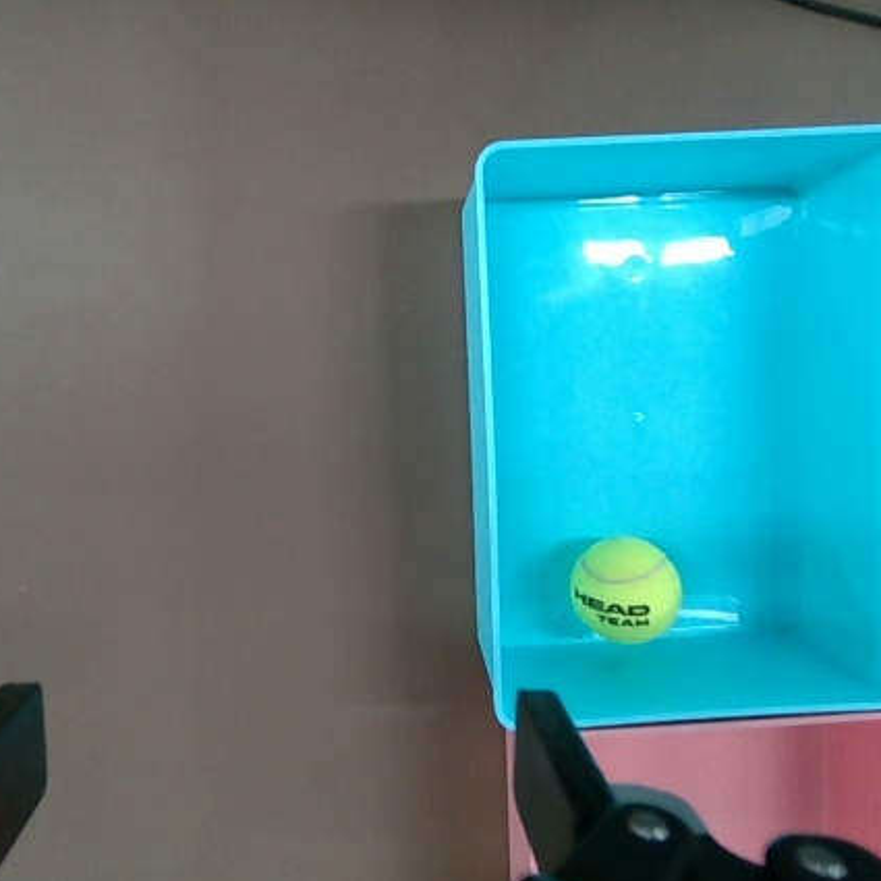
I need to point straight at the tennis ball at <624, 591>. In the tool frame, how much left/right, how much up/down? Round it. 19cm to the right, 8cm down.
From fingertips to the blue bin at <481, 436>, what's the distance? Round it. 31cm.
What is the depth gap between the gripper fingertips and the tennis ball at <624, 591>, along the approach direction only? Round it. 31cm.
